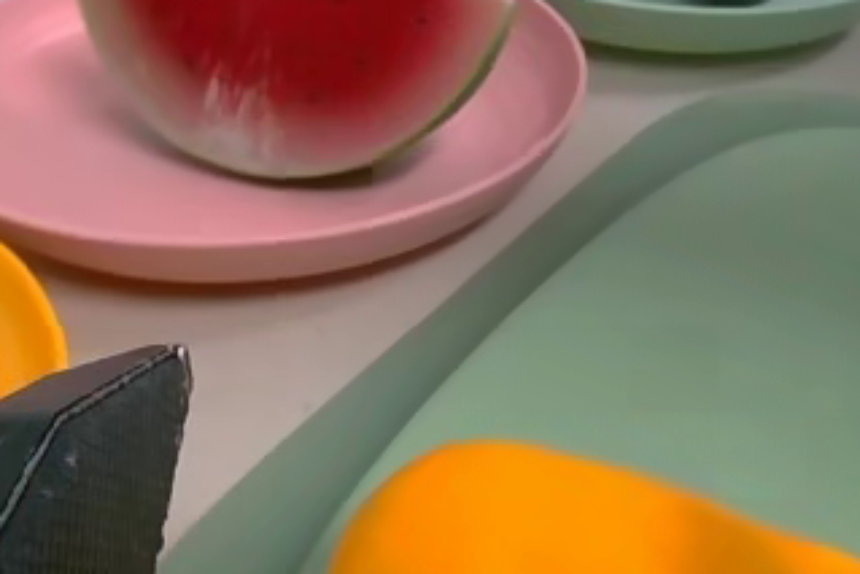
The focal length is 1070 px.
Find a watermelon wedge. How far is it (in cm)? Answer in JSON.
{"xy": [276, 60], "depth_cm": 28.3}
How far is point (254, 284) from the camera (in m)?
0.260
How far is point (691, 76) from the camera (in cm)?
35.3
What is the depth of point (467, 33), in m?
0.271
